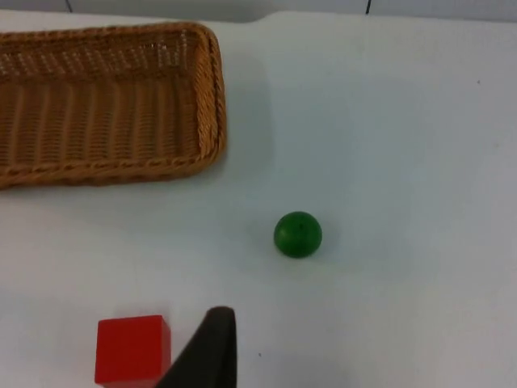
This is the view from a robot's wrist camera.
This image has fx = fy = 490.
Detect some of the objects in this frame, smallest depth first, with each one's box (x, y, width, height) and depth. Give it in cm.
red cube: [95, 315, 76, 73], 37.4 cm
green ball: [274, 212, 48, 47], 44.2 cm
brown wicker basket: [0, 23, 225, 165], 54.6 cm

